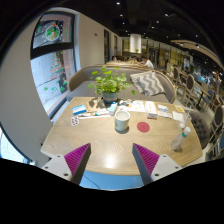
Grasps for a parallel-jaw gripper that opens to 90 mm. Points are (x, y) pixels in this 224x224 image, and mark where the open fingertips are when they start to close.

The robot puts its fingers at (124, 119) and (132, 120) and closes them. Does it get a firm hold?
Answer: Yes

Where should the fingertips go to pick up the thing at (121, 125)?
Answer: [[113, 120], [129, 122]]

